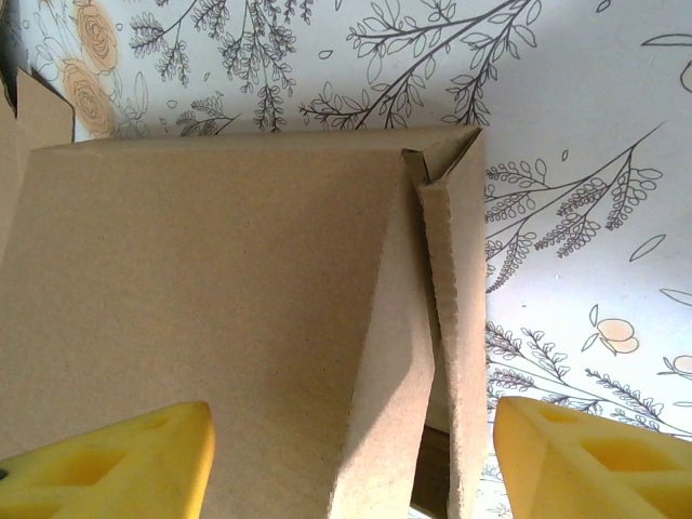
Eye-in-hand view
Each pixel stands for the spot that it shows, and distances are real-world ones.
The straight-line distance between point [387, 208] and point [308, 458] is 6.0 centimetres.
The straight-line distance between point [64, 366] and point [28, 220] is 7.3 centimetres.
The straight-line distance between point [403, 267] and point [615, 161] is 6.0 centimetres.
